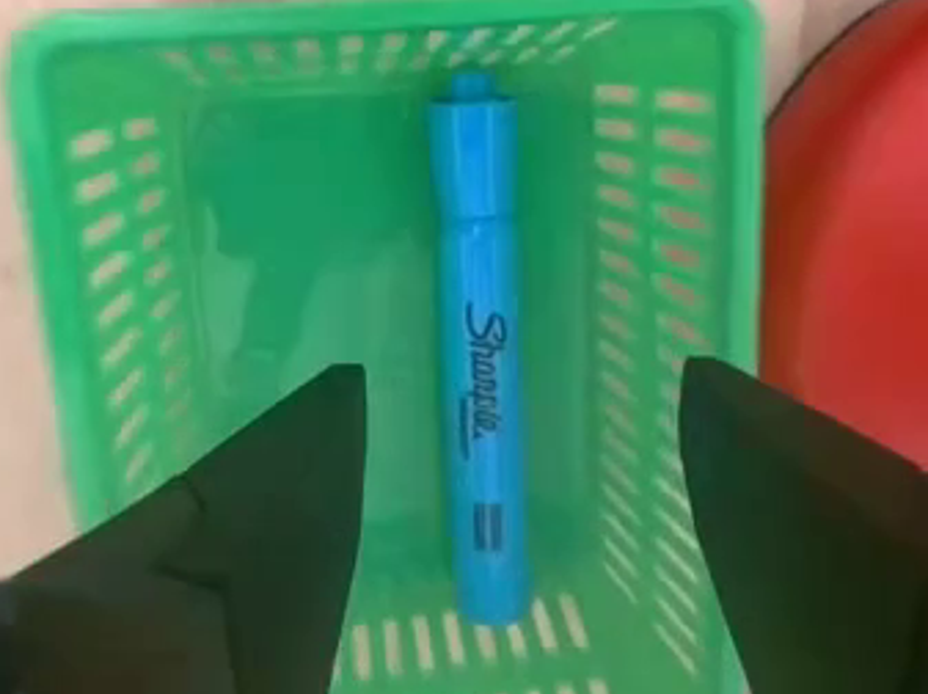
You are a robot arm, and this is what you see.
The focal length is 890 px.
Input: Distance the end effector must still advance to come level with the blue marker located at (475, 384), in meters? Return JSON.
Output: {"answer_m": 0.069}
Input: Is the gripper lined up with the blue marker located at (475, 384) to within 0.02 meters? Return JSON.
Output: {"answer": false}
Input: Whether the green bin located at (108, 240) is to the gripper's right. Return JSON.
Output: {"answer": false}
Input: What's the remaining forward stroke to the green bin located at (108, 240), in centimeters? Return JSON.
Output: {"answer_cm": 4.2}
